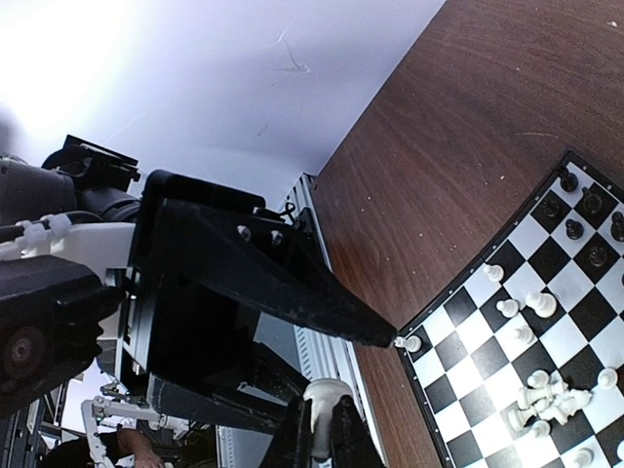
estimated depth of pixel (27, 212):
11.5 cm
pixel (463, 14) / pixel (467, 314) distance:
48.7 cm
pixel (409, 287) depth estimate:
39.2 cm
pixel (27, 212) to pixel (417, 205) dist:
41.2 cm
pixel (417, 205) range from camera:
42.5 cm
